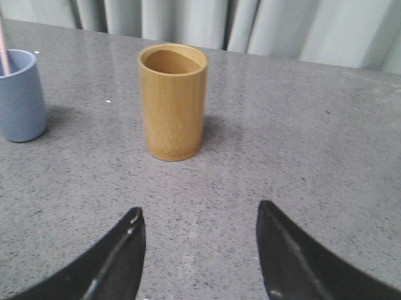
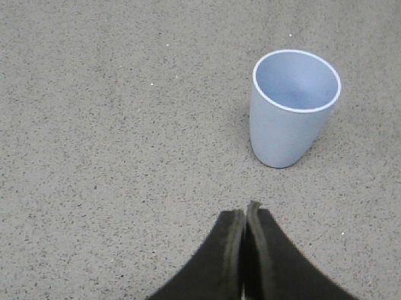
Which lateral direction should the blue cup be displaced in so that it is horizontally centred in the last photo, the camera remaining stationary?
Left.
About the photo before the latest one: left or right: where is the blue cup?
Left.
